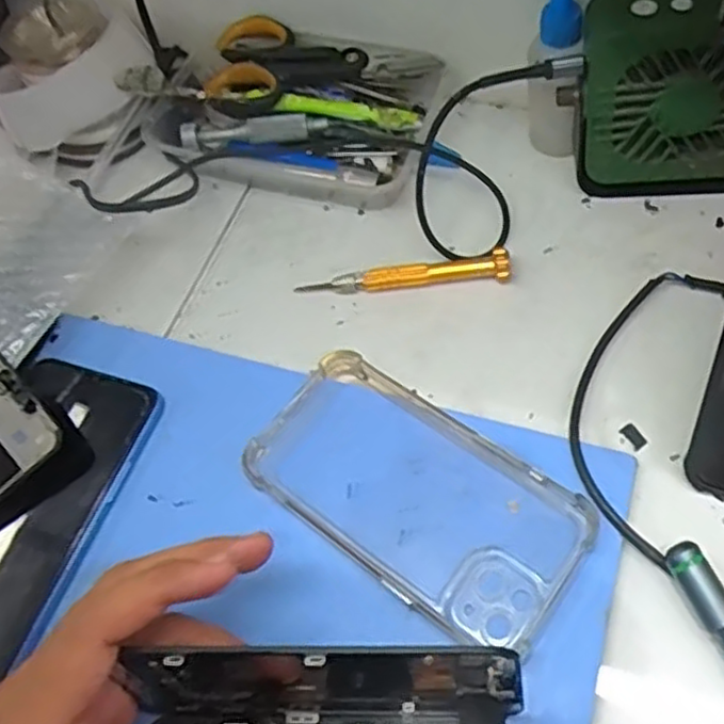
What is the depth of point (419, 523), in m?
0.330
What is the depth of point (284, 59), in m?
0.441
